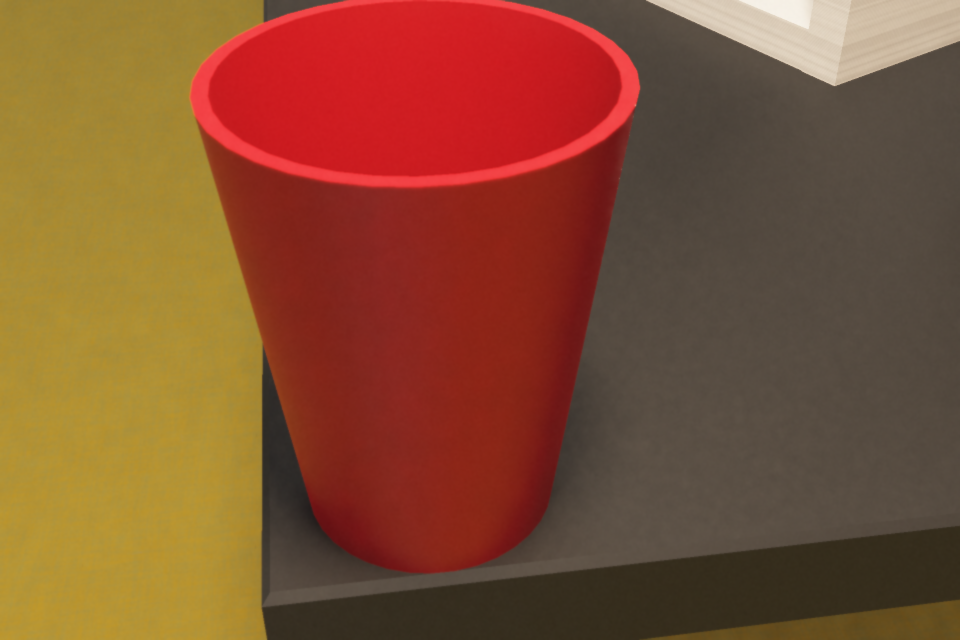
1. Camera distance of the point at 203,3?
106.2 in
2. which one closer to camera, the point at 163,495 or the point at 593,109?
The point at 593,109
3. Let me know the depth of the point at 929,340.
12.1 in
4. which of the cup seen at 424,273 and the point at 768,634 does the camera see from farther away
The point at 768,634
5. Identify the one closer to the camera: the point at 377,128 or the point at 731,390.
The point at 377,128
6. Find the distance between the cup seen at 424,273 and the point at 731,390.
5.1 in
